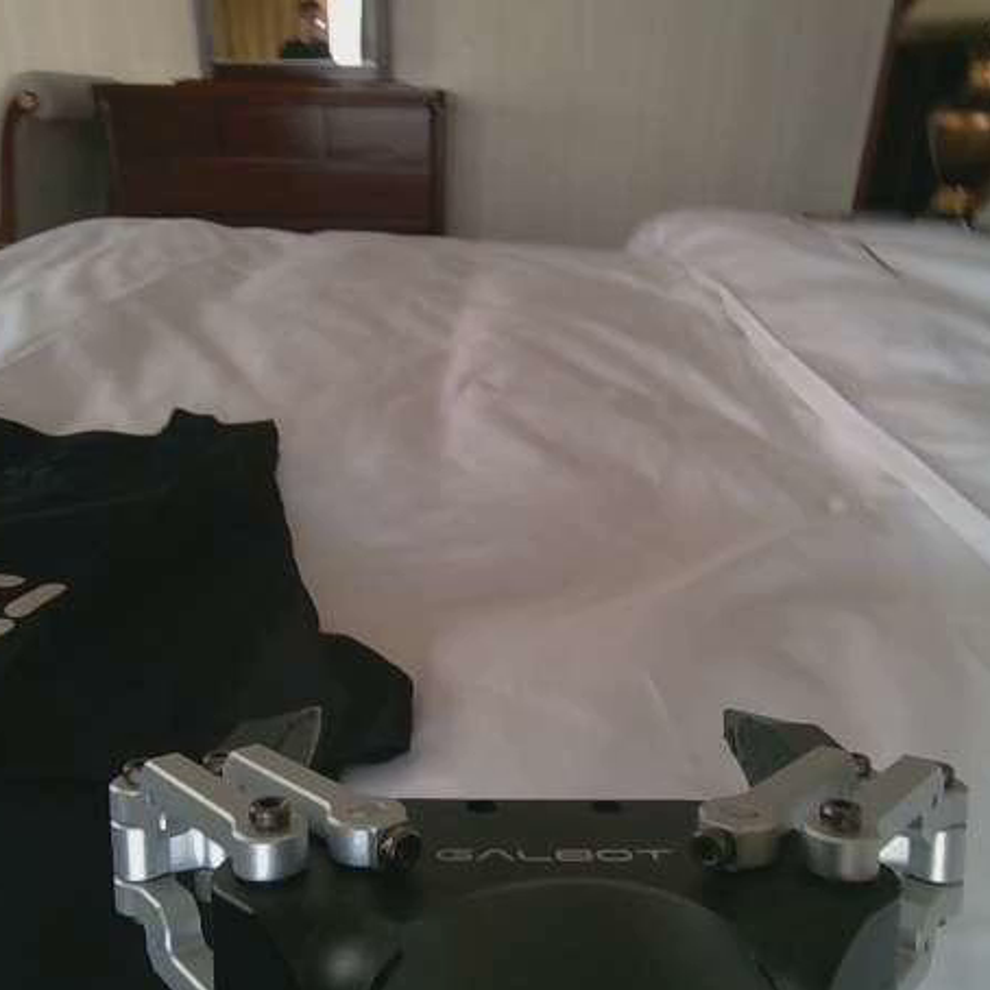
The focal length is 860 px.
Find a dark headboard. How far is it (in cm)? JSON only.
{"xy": [286, 153], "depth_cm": 281.9}
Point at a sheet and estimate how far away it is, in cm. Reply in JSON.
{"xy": [568, 496], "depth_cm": 54.2}
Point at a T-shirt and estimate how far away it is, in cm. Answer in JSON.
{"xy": [35, 611], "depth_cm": 40.2}
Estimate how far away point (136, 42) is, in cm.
308.9
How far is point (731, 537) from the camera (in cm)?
48.4
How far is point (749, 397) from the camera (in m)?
0.730
